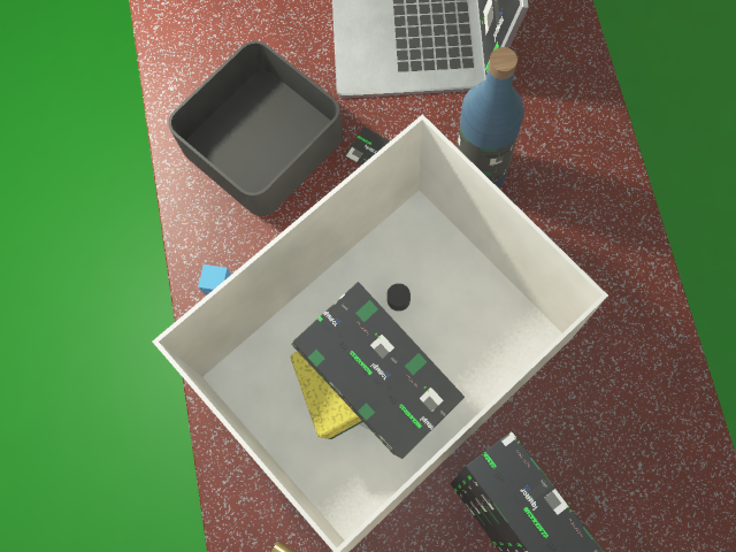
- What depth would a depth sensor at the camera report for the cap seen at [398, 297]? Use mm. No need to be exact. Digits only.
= 1155
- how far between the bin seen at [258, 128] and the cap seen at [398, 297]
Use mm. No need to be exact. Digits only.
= 330
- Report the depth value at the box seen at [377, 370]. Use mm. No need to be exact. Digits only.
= 978
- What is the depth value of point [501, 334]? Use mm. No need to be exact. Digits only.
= 1162
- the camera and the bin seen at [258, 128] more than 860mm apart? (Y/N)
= Y
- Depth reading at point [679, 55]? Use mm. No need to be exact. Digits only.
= 2095
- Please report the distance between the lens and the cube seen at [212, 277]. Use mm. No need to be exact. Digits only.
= 1171
